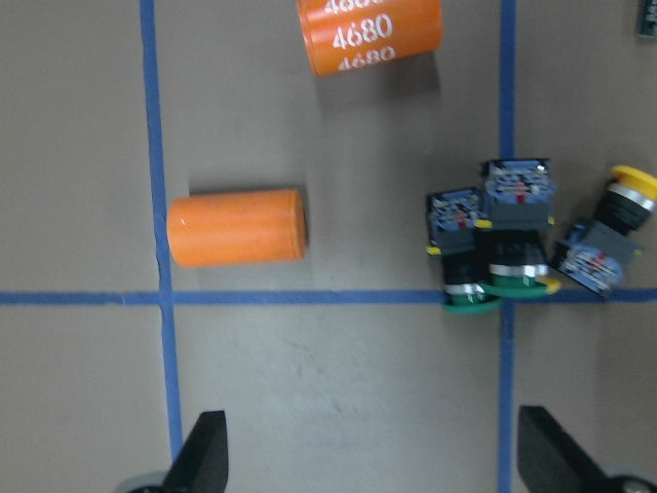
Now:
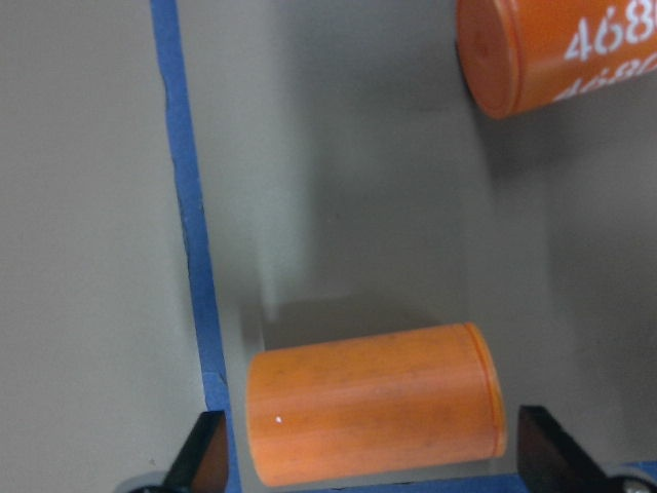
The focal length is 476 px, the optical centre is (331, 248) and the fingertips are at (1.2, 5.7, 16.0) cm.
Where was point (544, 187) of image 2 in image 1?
[351, 120]
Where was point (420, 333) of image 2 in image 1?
[265, 191]
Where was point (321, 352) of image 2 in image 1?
[213, 197]
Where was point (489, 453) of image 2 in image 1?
[288, 248]
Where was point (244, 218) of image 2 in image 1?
[183, 124]
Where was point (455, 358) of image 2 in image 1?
[276, 202]
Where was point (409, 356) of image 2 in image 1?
[255, 201]
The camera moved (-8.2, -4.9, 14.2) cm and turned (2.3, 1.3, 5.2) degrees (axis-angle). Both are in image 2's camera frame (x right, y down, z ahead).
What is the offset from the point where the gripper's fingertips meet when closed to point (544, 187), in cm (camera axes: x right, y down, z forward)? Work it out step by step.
In image 1: (351, 120)
Lens distortion: small
Without the rotation = (351, 120) rotated by (-2.3, -1.3, -5.2) degrees = (329, 140)
Shift in x = 329 - 544 = -215 px
Pixels from centre = 329 - 331 = -2 px
Depth = (focal length × move right - pixels from centre × move ahead) / shift = (476 × (-8.2) - (-2) × 14.2) / (-215) = (-3903.2 - (-28.4)) / (-215) = -3874.8 / (-215) = 18.0 cm
Right of the camera = (x - centre x) × depth / focal length = (544 - 331) × 18.0 / 476 = 8.1 cm
Down from the camera = (y - centre y) × depth / focal length = (187 - 248) × 18.0 / 476 = -2.3 cm
Offset = (right, down, depth) - fingertips = (8.1, -2.3, 18.0) - (1.2, 5.7, 16.0) = (6.9, -8.0, 2.0) cm
Between the fingers? no
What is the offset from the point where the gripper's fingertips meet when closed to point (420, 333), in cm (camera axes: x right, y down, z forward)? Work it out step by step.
In image 1: (265, 191)
Lens distortion: small
Without the rotation = (265, 191) rotated by (-2.3, -1.3, -5.2) degrees = (250, 217)
Shift in x = 250 - 420 = -170 px
Pixels from centre = 250 - 331 = -81 px
Depth = (focal length × move right - pixels from centre × move ahead) / shift = (476 × (-8.2) - (-81) × 14.2) / (-170) = (-3903.2 - (-1150.2)) / (-170) = -2753 / (-170) = 16.2 cm
Right of the camera = (x - centre x) × depth / focal length = (420 - 331) × 16.2 / 476 = 3.0 cm
Down from the camera = (y - centre y) × depth / focal length = (333 - 248) × 16.2 / 476 = 2.9 cm
Offset = (right, down, depth) - fingertips = (3.0, 2.9, 16.2) - (1.2, 5.7, 16.0) = (1.8, -2.8, 0.2) cm
Between the fingers? no
